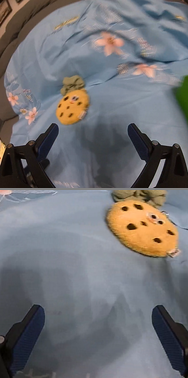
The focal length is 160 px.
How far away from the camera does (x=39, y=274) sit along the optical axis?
0.16m

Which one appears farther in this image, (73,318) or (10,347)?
(73,318)

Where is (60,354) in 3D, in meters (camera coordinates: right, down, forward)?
(-0.029, 0.061, 0.127)

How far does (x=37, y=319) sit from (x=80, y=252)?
0.362 feet

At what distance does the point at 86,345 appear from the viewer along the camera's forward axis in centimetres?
13.8

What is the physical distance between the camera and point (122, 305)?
16.9cm

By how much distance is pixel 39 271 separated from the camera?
0.533 feet

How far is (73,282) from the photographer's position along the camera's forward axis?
0.17 m

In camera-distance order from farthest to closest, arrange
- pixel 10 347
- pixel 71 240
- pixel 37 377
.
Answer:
1. pixel 71 240
2. pixel 37 377
3. pixel 10 347

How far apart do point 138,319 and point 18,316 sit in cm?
12.0

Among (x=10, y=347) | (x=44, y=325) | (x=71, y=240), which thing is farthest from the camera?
(x=71, y=240)

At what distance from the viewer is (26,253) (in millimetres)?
168

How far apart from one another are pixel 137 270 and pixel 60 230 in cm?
11.2

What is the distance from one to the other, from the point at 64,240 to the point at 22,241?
0.05 m

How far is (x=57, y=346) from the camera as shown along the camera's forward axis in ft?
0.43

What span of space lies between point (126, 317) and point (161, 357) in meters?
0.06

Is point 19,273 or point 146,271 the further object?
point 146,271

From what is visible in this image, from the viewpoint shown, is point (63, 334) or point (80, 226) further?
point (80, 226)

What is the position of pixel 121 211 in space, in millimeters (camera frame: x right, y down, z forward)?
(41, -109, 225)

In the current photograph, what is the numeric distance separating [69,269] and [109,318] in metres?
0.07

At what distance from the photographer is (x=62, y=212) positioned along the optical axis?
0.712 ft

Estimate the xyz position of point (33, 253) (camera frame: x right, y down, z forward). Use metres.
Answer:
(-0.069, -0.033, 0.171)

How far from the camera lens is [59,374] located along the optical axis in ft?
0.39
